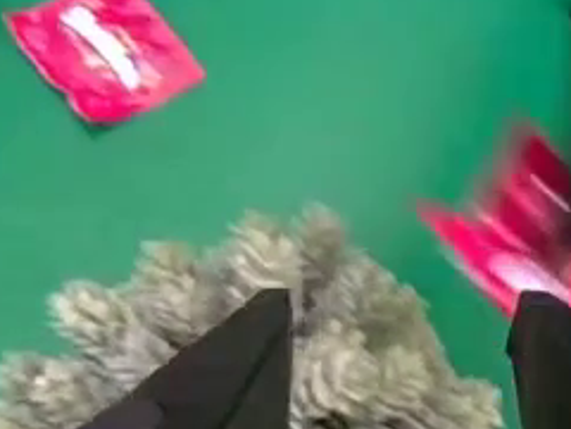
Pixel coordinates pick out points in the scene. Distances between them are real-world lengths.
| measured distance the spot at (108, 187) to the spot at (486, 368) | 20.2cm. |
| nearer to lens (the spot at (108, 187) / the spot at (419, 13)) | The spot at (108, 187). |
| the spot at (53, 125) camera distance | 38.9cm. |
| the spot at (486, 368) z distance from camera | 36.7cm. |
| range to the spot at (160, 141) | 39.6cm. |
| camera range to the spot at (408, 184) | 41.1cm. |
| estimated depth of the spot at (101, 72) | 40.6cm. |
